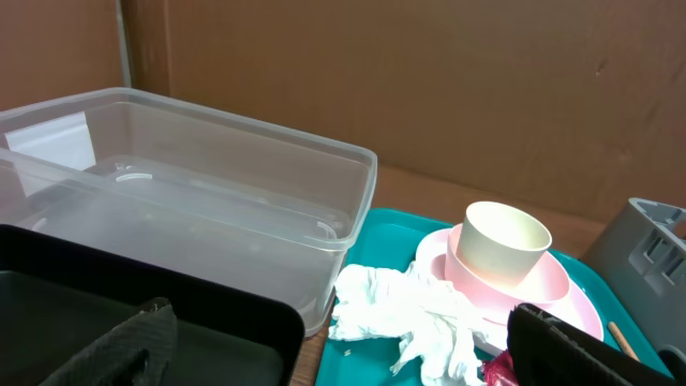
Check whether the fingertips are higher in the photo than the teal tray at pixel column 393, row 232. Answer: nope
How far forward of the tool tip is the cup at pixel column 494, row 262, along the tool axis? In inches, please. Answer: 6.8 inches
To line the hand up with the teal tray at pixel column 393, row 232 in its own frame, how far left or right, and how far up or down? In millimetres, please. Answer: right: 62 millimetres, down: 164 millimetres
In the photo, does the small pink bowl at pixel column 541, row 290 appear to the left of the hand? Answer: nope
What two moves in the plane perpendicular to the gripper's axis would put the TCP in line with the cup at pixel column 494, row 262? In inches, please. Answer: right: 5.1 inches, down: 4.4 inches
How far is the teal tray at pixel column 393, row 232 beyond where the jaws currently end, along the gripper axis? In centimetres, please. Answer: 30.4 centimetres
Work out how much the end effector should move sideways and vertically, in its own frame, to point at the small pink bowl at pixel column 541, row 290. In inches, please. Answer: right: 7.1 inches, down: 5.7 inches
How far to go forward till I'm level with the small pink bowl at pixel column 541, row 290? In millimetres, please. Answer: 174 millimetres
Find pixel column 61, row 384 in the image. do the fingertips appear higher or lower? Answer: higher
